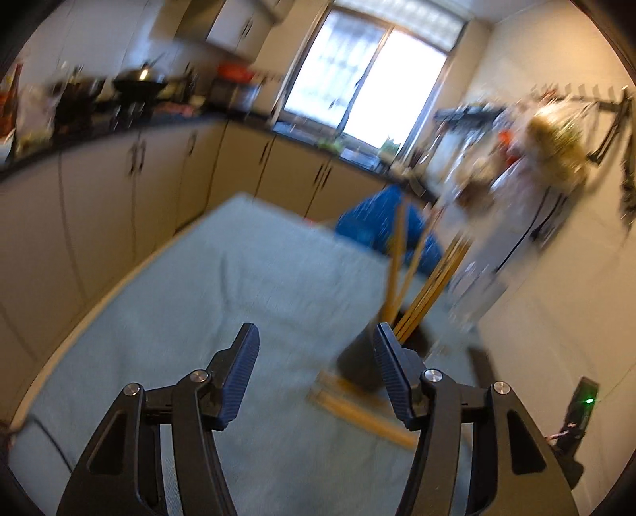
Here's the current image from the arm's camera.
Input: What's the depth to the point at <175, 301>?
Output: Approx. 274 mm
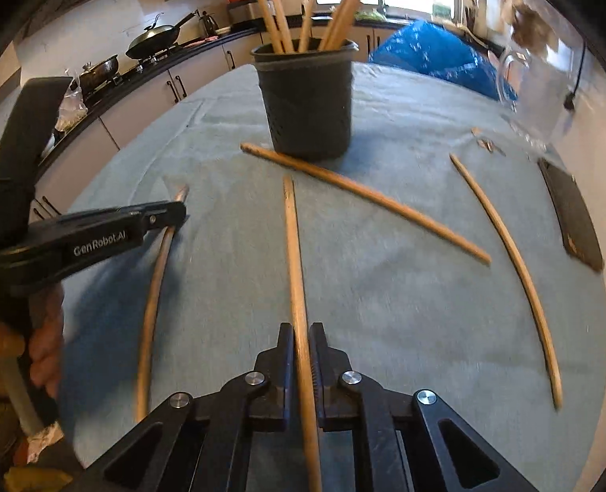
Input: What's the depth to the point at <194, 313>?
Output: Approx. 135 mm
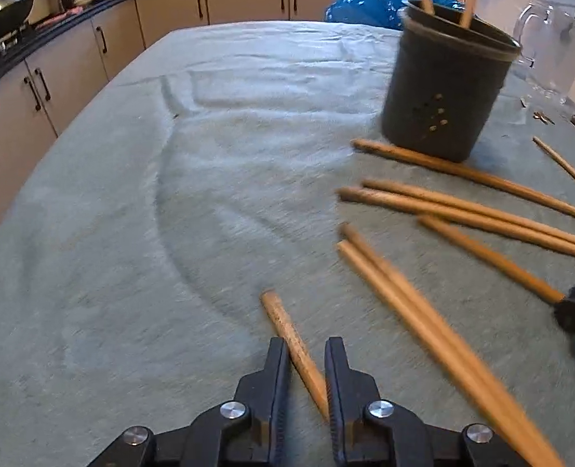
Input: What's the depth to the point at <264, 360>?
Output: Approx. 123 mm
